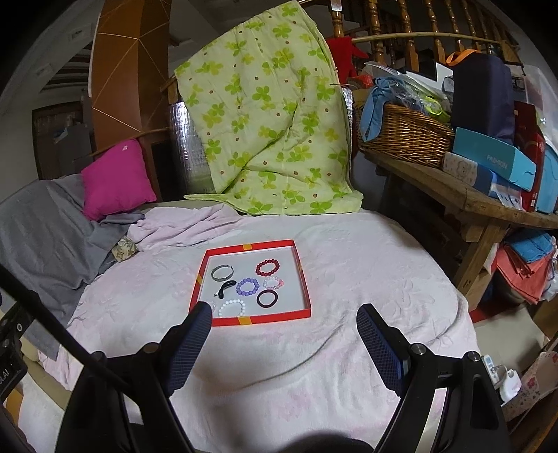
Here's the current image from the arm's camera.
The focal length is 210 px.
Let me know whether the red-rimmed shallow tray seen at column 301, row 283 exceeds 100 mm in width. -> Yes
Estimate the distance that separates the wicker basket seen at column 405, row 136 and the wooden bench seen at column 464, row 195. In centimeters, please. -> 38.4 cm
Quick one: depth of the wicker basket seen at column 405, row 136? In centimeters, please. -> 62.9 cm
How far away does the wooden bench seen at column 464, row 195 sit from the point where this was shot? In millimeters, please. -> 374 mm
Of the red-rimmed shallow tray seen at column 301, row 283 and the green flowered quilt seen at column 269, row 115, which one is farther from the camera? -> The green flowered quilt
